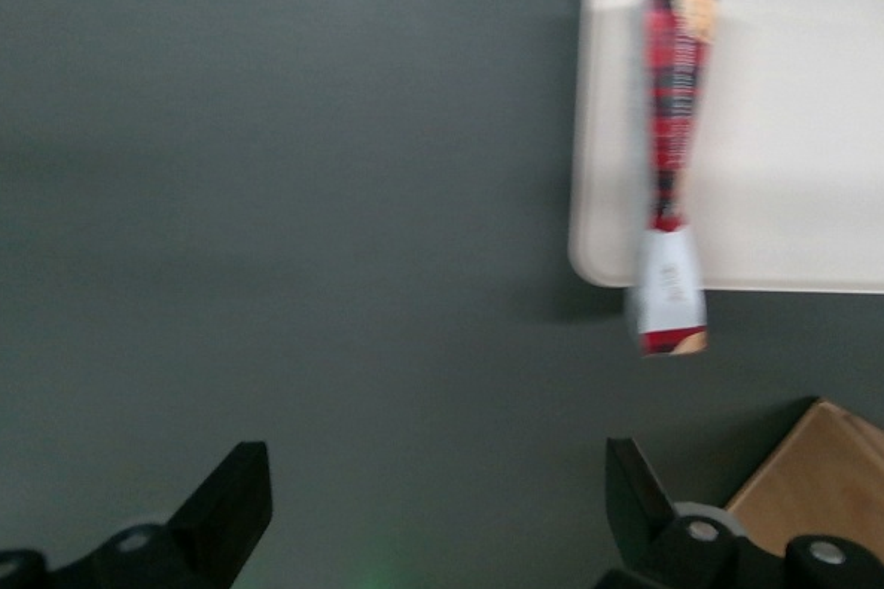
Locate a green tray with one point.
There isn't a green tray in this view.
